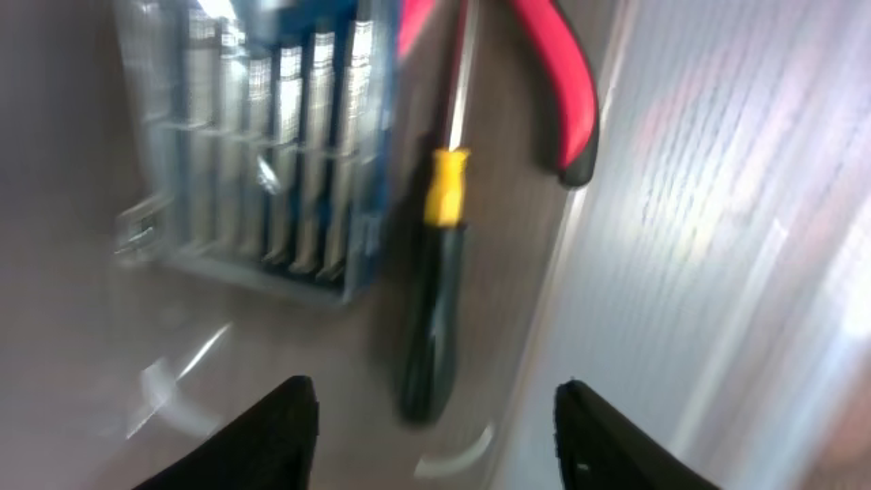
Operator: Which way and how far, horizontally and vertically, to line the fingers up with the shiny metal shaft at (x=319, y=108)? (Unit: cm) Roughly is fine. Use signs: + is right and down.
Robot: -4, -5
Operator: Tell me the distance from the viewpoint to the black handle at (x=428, y=373). (Unit: cm) Roughly is fine.
Robot: 17
Operator: How far is the shiny metal shaft at (x=319, y=108) beyond where the jaws currently end, along the gripper axis? (Unit: cm) Roughly is fine.
Robot: 7
